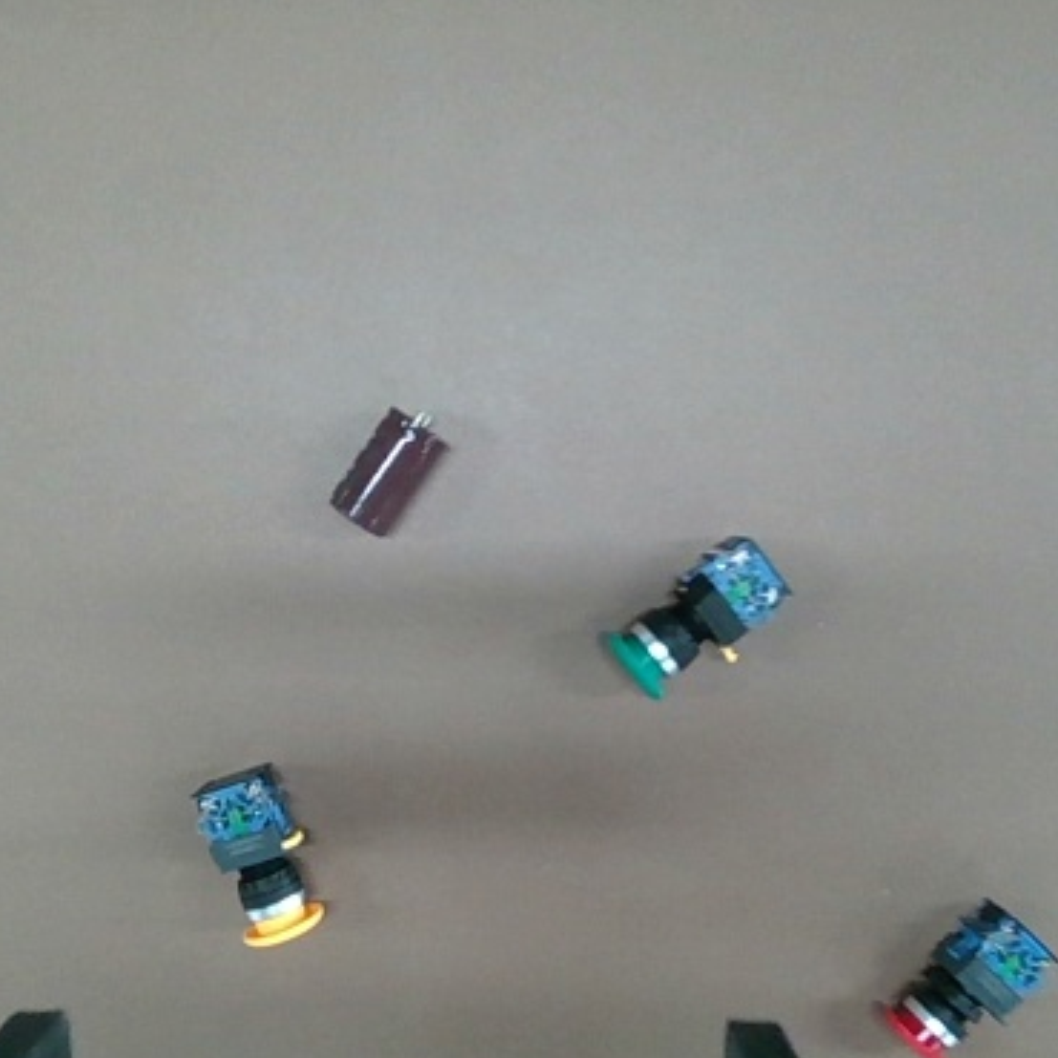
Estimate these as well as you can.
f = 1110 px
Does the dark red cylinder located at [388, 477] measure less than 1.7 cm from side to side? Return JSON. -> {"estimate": false}
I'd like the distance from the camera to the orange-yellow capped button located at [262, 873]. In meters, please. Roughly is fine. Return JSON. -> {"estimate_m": 0.51}
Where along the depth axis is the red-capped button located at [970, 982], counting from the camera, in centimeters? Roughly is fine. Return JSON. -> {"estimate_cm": 52}
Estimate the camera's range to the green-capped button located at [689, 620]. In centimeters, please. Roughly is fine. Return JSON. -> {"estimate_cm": 49}
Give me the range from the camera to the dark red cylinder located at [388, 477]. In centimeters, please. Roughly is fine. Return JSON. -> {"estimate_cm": 48}
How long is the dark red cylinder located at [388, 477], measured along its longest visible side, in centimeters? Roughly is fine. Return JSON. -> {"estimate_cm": 5}
